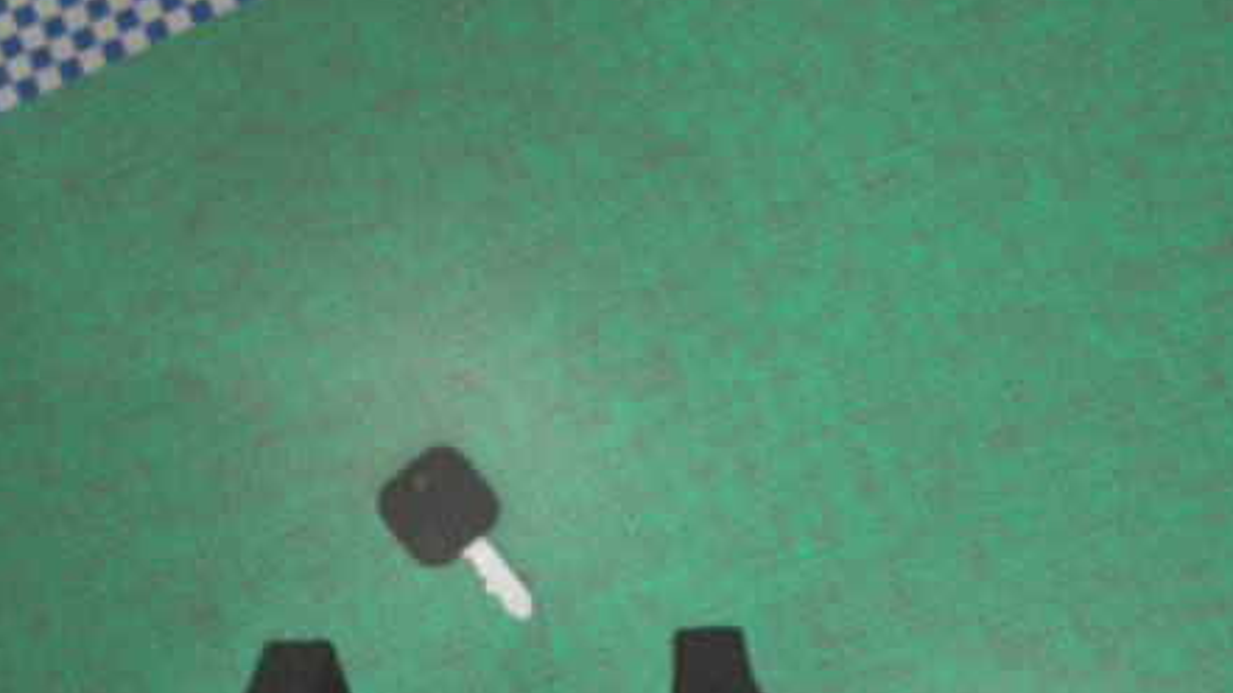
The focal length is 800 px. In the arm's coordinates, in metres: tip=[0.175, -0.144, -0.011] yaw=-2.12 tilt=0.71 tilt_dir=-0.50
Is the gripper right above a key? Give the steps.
Key: pixel (451, 521)
Where the gripper would land, going straight down: (566, 608)
Error right in the image ≈ -0.029 m
Error up in the image ≈ 0.023 m
Image right, in the arm's axes = (cos(yaw), sin(yaw)) = (cos(-2.12), sin(-2.12)) = (-0.522, -0.853)
Image up, in the arm's axes = (-sin(yaw), cos(yaw)) = (0.853, -0.522)
Move = error right × image right + error up × image up = -0.029 × (-0.522, -0.853) + 0.023 × (0.853, -0.522) = (0.035, 0.013) m
Target = tip + move = (0.175, -0.144) + (0.035, 0.013) = (0.210, -0.131) m
Distance to move = √(0.035² + 0.013²) = 0.037 m
Lined up (within 0.02 m)? 0.037 ≥ 0.02, so no
